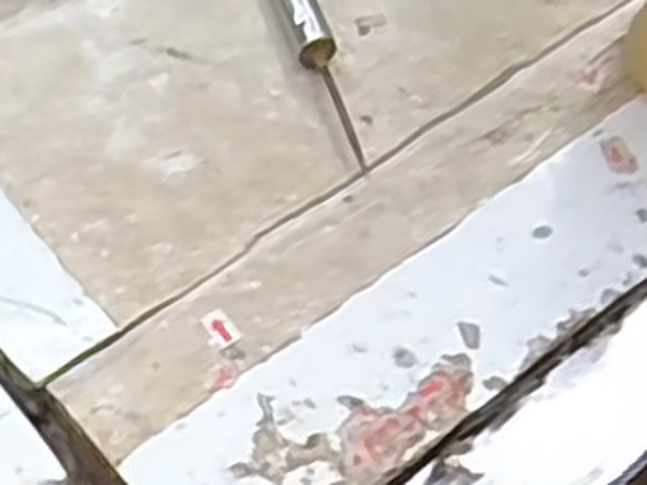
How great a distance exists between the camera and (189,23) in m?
0.370

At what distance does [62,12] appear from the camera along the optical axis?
36.7cm

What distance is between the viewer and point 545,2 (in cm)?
38.8

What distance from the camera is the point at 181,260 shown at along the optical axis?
0.319 m

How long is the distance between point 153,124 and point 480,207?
0.327 feet

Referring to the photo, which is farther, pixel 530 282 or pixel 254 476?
pixel 530 282

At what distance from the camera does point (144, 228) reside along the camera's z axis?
0.324 metres

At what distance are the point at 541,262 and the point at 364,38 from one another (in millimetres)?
94

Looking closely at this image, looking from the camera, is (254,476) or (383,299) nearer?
(254,476)

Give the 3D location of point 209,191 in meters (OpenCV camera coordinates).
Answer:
(-0.033, -0.015, 0.335)

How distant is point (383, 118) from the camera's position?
13.90 inches

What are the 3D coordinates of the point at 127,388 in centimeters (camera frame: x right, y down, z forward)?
(-5.1, 3.8, 29.7)

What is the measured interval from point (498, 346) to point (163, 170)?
0.355 feet

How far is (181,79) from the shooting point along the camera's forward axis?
0.357 metres

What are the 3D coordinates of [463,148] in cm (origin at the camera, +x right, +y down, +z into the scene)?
(4.1, -2.8, 35.1)

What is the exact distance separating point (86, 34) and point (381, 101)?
9.6 centimetres

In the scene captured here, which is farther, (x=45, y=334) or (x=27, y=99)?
(x=27, y=99)

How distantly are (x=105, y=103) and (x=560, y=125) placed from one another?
138 mm

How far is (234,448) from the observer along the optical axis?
29.1 cm

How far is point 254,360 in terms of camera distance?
0.305 metres

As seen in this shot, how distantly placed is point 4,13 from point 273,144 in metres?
0.099
